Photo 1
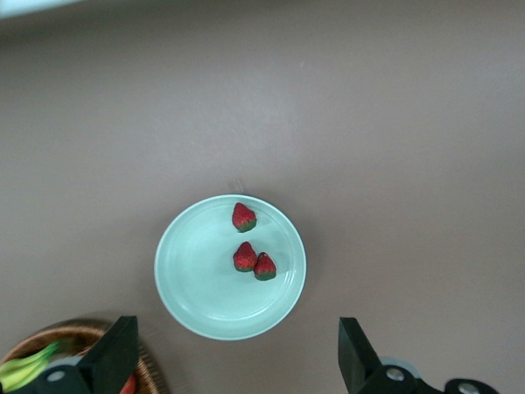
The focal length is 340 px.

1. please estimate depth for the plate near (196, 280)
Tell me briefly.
18.3 inches, roughly.
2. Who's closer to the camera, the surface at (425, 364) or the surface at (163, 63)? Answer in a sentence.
Pretty sure it's the surface at (163, 63).
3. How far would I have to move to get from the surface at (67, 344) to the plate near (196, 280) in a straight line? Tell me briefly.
Around 6.7 inches, point to point.
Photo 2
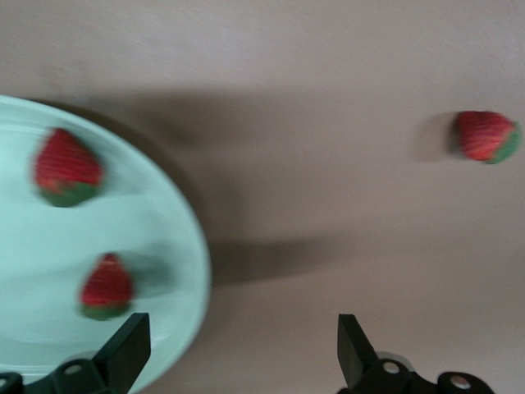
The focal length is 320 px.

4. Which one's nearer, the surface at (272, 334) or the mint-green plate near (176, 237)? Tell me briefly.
The mint-green plate near (176, 237), by the look of it.
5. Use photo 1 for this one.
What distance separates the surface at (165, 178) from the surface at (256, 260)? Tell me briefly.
About 6.4 inches apart.
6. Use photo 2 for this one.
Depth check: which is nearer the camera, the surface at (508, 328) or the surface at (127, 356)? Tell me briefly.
Going with the surface at (127, 356).
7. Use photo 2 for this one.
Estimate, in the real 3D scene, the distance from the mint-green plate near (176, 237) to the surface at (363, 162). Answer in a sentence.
It comes to 5.0 inches.
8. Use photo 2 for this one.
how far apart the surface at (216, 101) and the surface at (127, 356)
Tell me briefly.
Somewhere around 5.2 inches.
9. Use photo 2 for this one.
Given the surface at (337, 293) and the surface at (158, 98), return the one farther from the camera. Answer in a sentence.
The surface at (337, 293), it's more distant.
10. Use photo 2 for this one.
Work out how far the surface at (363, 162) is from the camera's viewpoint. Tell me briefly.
About 8.2 inches from the camera.
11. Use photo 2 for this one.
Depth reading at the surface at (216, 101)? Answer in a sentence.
I'd estimate 7.0 inches.
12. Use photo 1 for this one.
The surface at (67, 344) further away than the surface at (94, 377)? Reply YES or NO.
YES.
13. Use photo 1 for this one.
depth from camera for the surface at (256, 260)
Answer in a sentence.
The camera is 17.9 inches from the surface at (256, 260).
